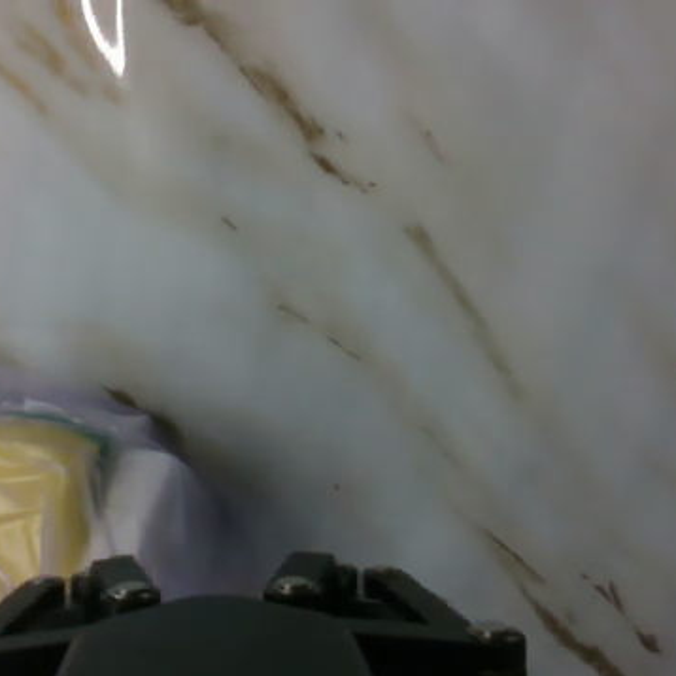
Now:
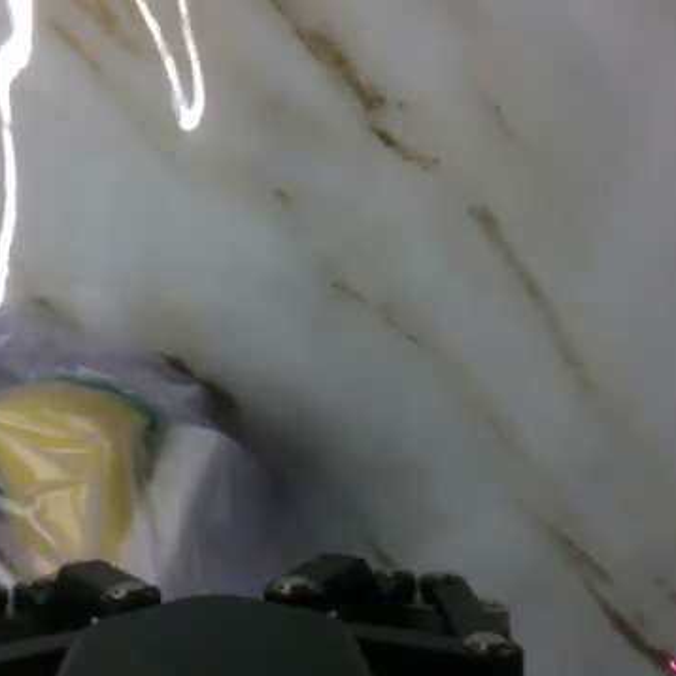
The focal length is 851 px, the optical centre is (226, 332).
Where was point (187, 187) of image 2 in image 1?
[132, 219]
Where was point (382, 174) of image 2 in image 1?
[320, 200]
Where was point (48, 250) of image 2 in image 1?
out of view
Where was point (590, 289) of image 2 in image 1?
[512, 298]
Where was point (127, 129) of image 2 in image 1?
[72, 165]
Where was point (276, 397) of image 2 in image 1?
[221, 423]
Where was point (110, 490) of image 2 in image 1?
[66, 517]
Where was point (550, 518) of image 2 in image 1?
[486, 521]
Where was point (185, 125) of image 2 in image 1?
[130, 160]
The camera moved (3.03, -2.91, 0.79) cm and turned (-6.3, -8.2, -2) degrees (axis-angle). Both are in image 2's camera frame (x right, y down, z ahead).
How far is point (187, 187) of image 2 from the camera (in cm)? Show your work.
In image 1: (132, 219)
Lens distortion: small
Without the rotation = (132, 219) rotated by (6.3, 8.2, 2) degrees = (259, 122)
Disparity in x = 259 - 187 = 72 px
Pixels from centre = 259 - 226 = 33 px
Depth = (focal length × move right - pixels from centre × move ahead) / disparity = (851 × 3.03 - 33 × 0.79) / 72 = (2578.53 - 26.07) / 72 = 2552.46 / 72 = 35.5 cm
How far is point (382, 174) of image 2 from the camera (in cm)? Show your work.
In image 1: (320, 200)
Lens distortion: small
Without the rotation = (320, 200) rotated by (6.3, 8.2, 2) degrees = (457, 103)
Disparity in x = 457 - 382 = 75 px
Pixels from centre = 457 - 226 = 231 px
Depth = (focal length × move right - pixels from centre × move ahead) / disparity = (851 × 3.03 - 231 × 0.79) / 75 = (2578.53 - 182.49) / 75 = 2396.04 / 75 = 31.9 cm
